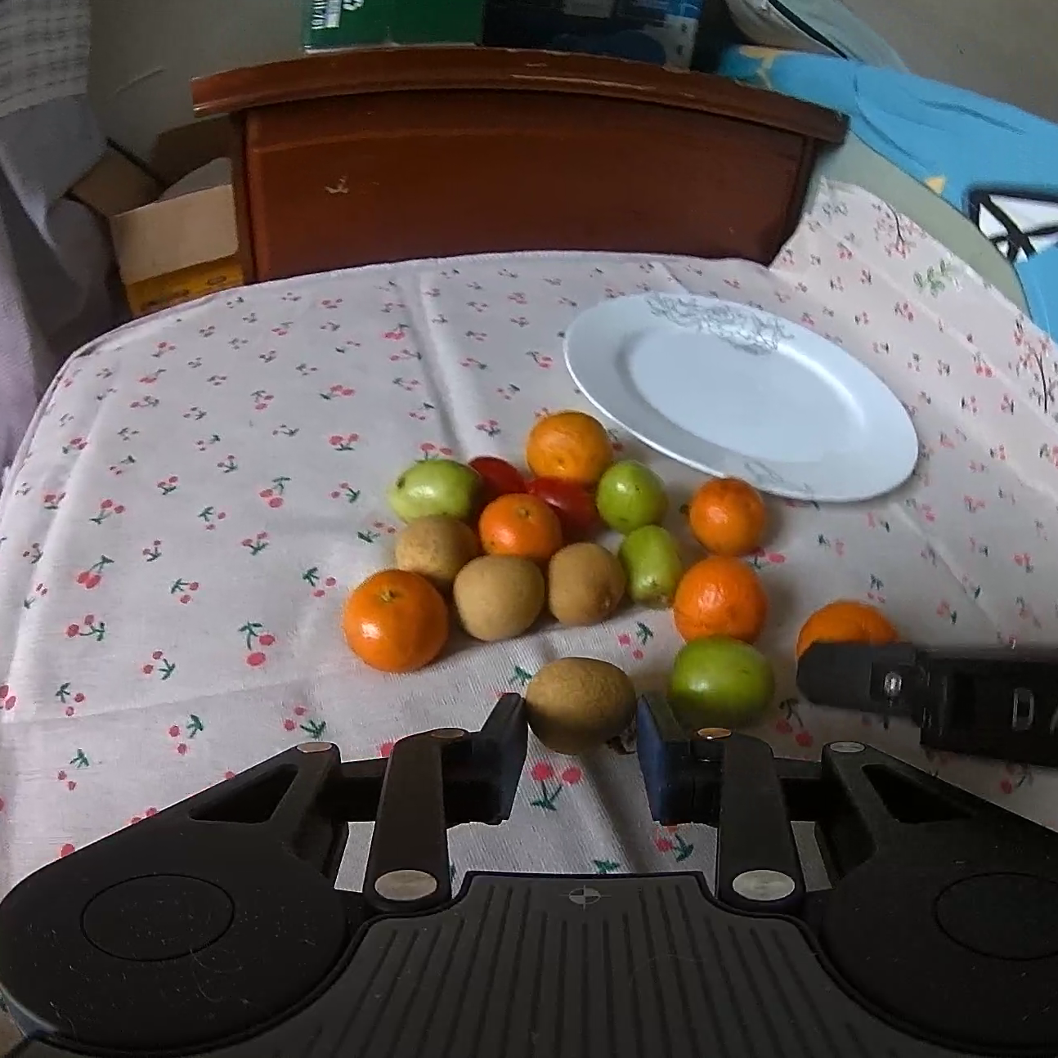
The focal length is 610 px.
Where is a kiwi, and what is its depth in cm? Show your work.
Pixel: (580, 703)
Endpoints: (561, 658), (599, 744)
Size in pixels = √((599 − 561)² + (744 − 658)²) = 94 px
Real size ≈ 2.4 cm
Distance = focal length × real size ÷ size in pixels = 610 × 2.4 ÷ 94 = 15.6 cm
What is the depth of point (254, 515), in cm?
22.3
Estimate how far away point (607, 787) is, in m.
0.168
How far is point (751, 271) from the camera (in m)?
0.465
